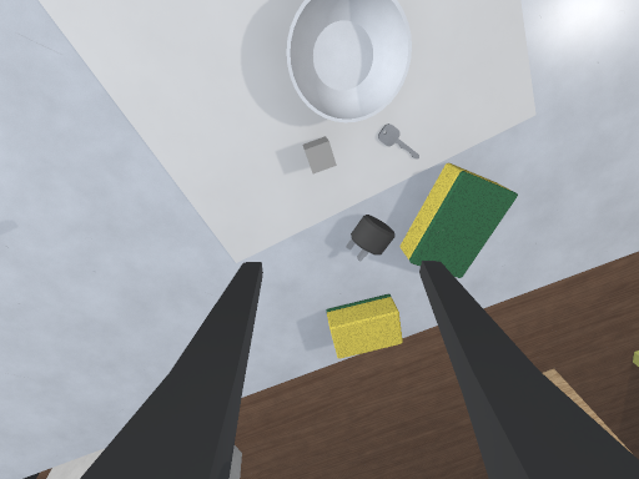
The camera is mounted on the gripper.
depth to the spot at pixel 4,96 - 28.8cm
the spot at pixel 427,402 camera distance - 163.9cm
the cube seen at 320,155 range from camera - 31.8cm
